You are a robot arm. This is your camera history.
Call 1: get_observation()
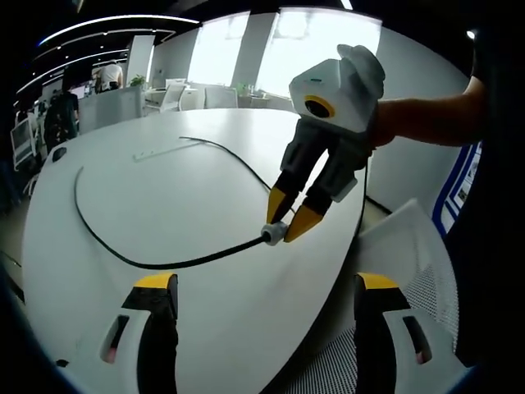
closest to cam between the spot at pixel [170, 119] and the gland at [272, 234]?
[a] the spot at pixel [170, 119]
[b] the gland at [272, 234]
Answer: b
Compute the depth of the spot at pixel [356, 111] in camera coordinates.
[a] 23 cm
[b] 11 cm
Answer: b
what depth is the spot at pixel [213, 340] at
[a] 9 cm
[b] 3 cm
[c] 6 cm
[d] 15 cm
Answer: d
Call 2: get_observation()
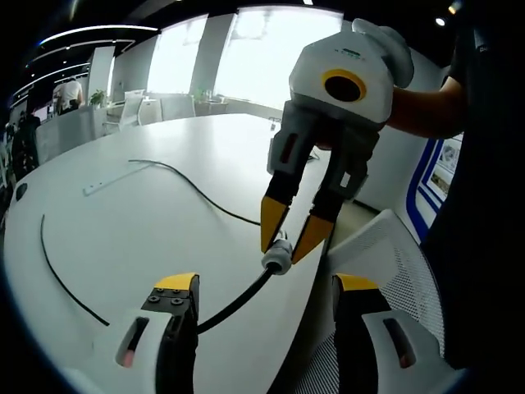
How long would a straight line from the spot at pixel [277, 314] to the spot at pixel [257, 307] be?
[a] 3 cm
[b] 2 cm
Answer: a
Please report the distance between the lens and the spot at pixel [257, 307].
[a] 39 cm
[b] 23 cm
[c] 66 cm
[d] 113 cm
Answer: b
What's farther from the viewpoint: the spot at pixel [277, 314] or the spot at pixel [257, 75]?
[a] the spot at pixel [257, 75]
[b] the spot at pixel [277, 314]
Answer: a
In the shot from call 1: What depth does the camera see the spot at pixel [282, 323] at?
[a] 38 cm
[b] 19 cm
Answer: b
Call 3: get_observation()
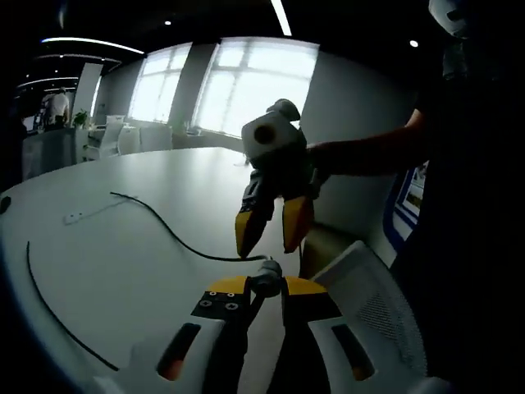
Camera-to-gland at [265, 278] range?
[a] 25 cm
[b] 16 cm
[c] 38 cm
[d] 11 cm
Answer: d
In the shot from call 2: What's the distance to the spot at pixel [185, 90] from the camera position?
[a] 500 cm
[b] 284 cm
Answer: b
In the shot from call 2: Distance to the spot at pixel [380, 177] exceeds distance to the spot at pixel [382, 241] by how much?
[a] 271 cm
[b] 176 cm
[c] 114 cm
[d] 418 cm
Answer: b
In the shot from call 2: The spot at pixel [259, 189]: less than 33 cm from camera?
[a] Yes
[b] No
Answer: b
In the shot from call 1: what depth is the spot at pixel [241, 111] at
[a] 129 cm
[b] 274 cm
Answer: a
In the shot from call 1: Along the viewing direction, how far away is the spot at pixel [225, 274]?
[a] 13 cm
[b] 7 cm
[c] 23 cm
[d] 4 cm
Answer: c
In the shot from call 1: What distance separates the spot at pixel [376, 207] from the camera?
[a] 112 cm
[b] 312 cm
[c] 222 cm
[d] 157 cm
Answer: c
